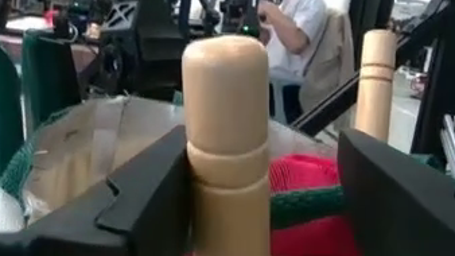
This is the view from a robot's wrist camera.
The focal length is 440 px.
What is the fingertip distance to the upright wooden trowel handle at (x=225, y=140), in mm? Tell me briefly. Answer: Around 28 mm, I'd say.
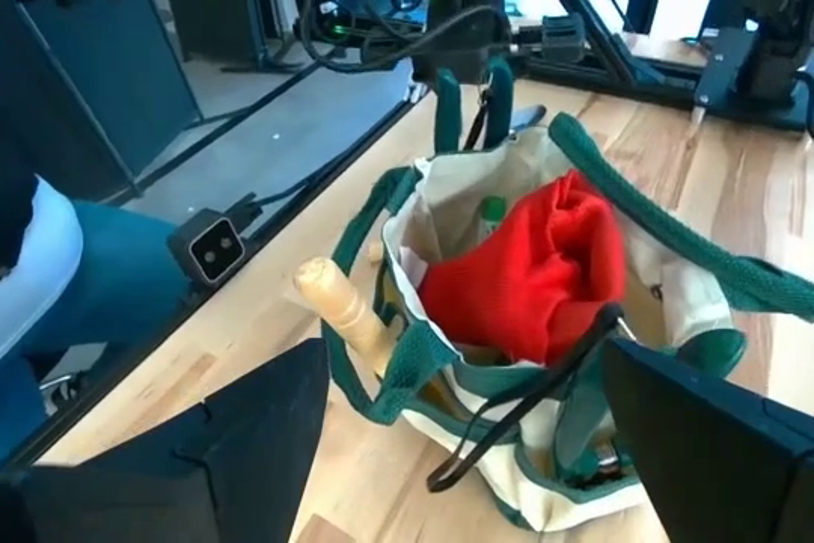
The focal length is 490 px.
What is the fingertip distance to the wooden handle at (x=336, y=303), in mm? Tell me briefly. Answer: Around 82 mm, I'd say.
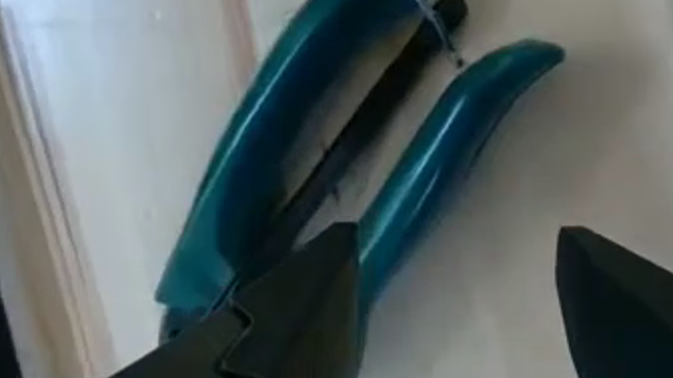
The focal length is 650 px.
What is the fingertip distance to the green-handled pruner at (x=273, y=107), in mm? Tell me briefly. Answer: Around 56 mm, I'd say.
